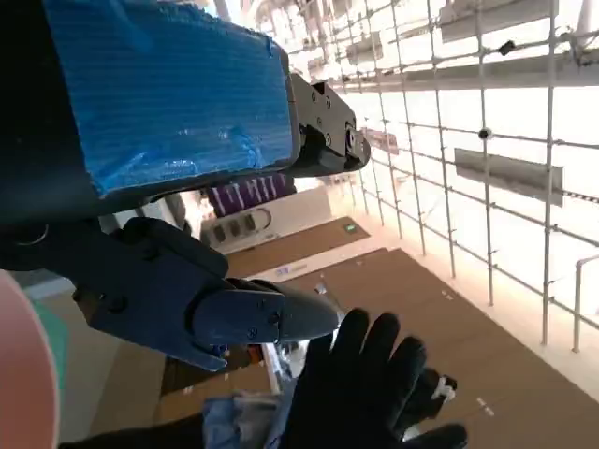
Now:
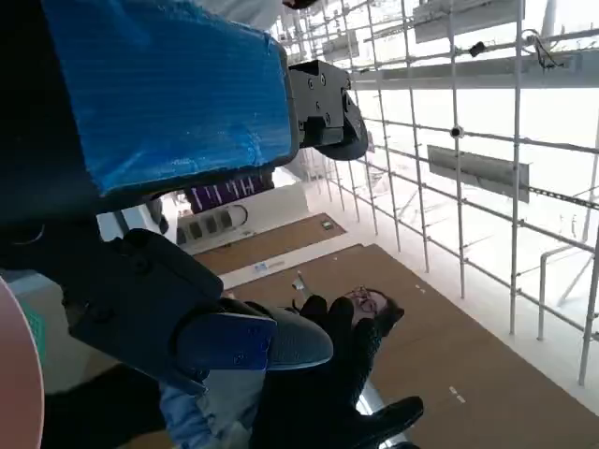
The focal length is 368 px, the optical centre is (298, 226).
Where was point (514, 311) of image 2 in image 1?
[546, 320]
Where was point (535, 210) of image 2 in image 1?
[570, 214]
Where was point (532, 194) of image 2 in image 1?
[566, 197]
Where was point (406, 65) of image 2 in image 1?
[432, 66]
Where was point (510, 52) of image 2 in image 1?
[543, 50]
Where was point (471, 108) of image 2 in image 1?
[501, 108]
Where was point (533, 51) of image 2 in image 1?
[568, 49]
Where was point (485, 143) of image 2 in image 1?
[515, 145]
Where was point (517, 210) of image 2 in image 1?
[549, 214]
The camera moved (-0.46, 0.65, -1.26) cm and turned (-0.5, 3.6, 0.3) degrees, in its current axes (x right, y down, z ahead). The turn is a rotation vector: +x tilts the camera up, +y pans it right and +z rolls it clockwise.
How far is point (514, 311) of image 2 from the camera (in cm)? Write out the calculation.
Match in image 1: (546, 320)
Lens distortion: small
With the camera's turn undone = (546, 320) rotated by (0.5, -3.6, -0.3) degrees = (514, 312)
Shift in y = 312 - 311 = 1 px, too small to triangulate
Estimated depth: about 292.1 cm
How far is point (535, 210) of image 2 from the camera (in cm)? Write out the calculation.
Match in image 1: (570, 214)
Lens distortion: small
With the camera's turn undone = (570, 214) rotated by (0.5, -3.6, -0.3) degrees = (536, 210)
Shift in x = 536 - 535 = 1 px, too small to triangulate
Estimated depth: about 271.4 cm
